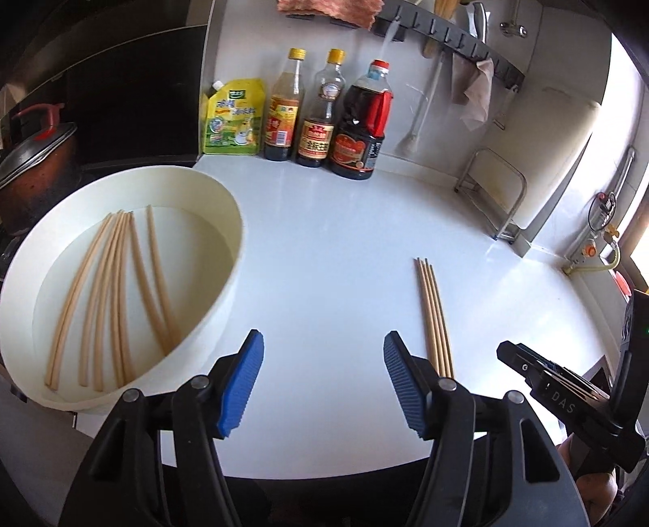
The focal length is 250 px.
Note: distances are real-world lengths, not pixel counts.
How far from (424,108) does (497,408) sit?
614 mm

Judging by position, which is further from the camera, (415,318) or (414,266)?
(414,266)

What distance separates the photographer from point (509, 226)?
0.483m

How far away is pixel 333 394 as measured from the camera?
19.6 cm

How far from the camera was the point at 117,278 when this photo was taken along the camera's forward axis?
184mm

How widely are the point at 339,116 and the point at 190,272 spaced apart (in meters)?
0.415

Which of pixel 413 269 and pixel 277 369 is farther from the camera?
pixel 413 269

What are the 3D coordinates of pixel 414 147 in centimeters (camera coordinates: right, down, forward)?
(22.1, -30.3, 52.4)

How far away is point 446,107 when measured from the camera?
454mm

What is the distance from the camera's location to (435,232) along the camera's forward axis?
1.381 ft

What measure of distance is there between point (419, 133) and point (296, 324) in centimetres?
53.3

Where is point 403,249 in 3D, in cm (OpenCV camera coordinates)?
(12.0, -3.3, 35.9)

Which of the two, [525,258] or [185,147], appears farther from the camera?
[525,258]

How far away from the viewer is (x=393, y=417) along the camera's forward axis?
0.619ft

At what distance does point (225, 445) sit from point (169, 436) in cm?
4.8

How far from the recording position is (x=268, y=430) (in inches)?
6.40

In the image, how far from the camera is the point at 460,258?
0.384 metres
